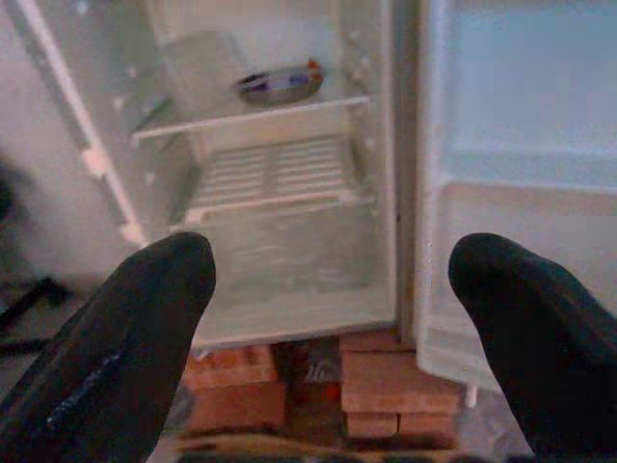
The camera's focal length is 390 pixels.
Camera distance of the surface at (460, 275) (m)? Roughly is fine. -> 0.10 meters
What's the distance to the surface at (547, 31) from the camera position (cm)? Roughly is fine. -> 34 centimeters
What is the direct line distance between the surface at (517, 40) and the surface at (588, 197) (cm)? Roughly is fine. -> 16 centimeters
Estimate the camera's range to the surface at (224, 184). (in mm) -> 733 millimeters
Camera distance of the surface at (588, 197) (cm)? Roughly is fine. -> 37 centimeters
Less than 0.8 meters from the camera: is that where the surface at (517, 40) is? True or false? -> True
